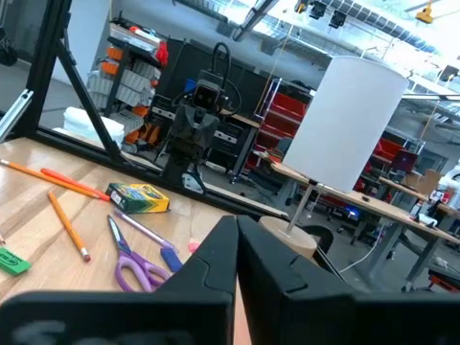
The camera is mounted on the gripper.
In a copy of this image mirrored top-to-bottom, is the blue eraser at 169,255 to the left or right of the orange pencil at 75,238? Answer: Right
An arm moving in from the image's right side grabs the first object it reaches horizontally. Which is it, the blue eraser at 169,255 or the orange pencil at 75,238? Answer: The blue eraser
